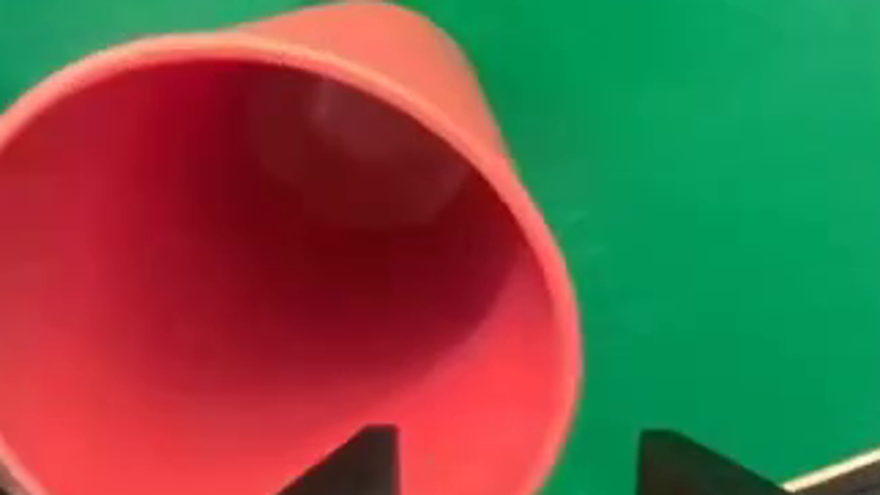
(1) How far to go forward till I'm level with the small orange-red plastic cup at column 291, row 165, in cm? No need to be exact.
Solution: 12
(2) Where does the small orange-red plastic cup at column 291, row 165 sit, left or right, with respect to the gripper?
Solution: left
